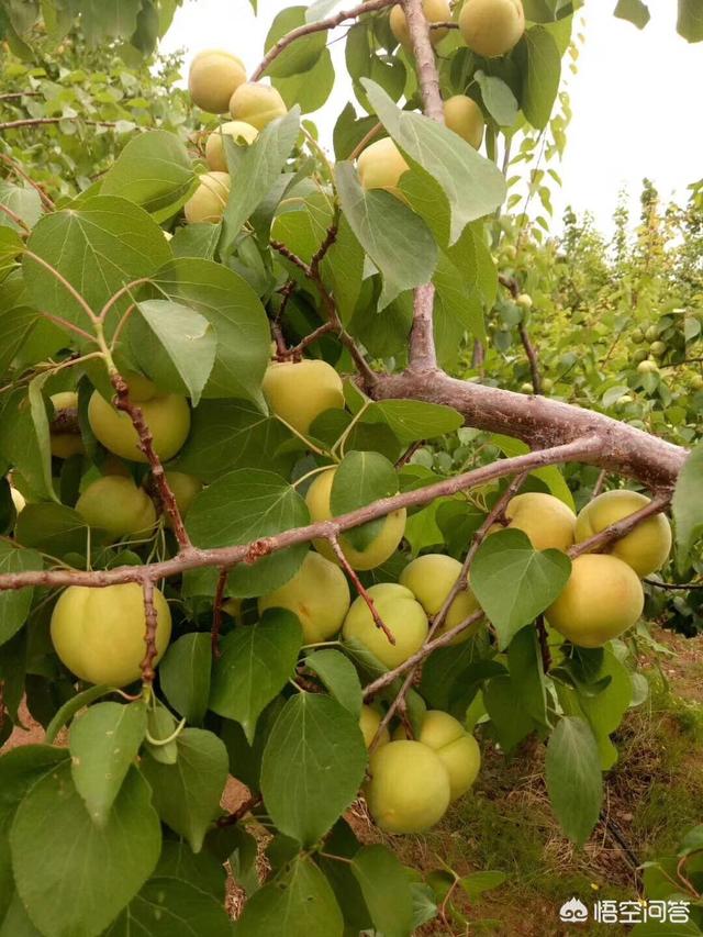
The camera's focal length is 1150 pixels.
Prompt: Which one's nearer, the small twig seen at (152, 457) or the thick brown branch seen at (542, 423)?
Response: That would be the small twig.

Prompt: Which one's nearer, pixel (369, 55) or pixel (188, 327)?
Response: That would be pixel (188, 327).

Prompt: Distance of the unripe green apricot seen at (107, 632) from the lens? A rough figure will do.
Response: Around 0.43 m.

